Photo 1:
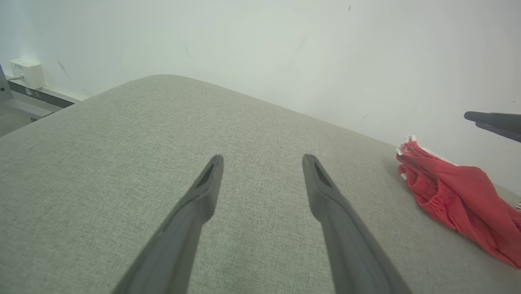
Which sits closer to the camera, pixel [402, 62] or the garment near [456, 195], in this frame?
the garment near [456, 195]
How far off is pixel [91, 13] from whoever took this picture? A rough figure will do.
22 inches
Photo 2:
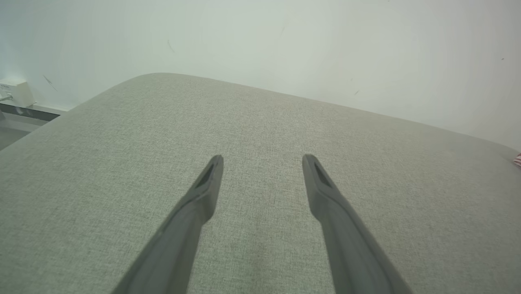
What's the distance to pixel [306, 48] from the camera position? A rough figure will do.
22 inches
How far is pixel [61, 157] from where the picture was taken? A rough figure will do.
8 inches
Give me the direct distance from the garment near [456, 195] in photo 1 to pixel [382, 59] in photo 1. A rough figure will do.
17 inches
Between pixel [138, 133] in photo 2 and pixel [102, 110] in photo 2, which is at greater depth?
pixel [102, 110] in photo 2
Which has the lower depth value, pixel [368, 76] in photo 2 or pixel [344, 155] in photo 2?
pixel [344, 155] in photo 2
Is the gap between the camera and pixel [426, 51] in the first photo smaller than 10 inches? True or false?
false
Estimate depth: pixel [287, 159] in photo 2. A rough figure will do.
10 inches
